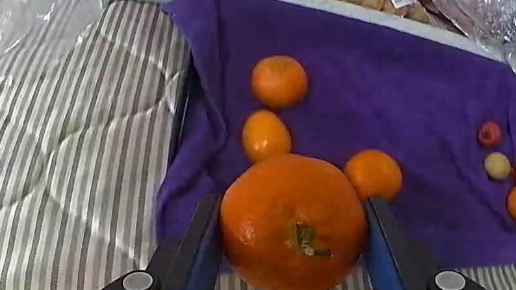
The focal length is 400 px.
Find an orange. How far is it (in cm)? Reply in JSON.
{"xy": [293, 228], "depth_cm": 9.6}
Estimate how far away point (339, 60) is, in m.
0.354
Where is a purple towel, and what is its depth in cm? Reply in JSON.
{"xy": [409, 96], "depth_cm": 35.3}
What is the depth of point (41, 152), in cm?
22.7
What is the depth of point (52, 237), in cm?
19.4
